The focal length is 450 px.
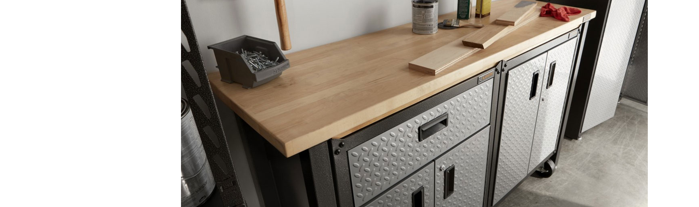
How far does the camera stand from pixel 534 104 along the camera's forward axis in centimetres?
175

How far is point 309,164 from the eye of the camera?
111 cm

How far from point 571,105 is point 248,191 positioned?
6.56 feet

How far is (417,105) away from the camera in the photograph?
122 centimetres

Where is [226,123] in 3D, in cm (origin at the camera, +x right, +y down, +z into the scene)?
(-38, 6, 147)

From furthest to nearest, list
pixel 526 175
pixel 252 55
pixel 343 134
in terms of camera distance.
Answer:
1. pixel 526 175
2. pixel 252 55
3. pixel 343 134

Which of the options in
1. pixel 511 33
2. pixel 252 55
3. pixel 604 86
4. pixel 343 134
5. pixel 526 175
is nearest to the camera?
pixel 343 134

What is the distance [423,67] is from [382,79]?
123mm

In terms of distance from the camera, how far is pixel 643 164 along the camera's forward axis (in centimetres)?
242

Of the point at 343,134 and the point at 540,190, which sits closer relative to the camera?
the point at 343,134

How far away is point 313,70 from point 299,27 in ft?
0.79

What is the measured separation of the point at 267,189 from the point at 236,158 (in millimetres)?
148

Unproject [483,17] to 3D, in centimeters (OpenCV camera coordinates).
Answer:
(56, -36, 181)

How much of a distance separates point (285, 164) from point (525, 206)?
1.43 meters

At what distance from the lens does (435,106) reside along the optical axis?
127 centimetres

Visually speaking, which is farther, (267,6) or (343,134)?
(267,6)

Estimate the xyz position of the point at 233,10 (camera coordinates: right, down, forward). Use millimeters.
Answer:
(-339, -274, 1372)

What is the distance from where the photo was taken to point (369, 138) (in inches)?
45.5

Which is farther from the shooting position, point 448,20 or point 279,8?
point 448,20

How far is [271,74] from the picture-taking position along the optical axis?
123 centimetres

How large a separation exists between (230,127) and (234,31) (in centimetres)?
31

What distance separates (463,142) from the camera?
4.81ft

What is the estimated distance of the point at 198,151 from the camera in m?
1.09
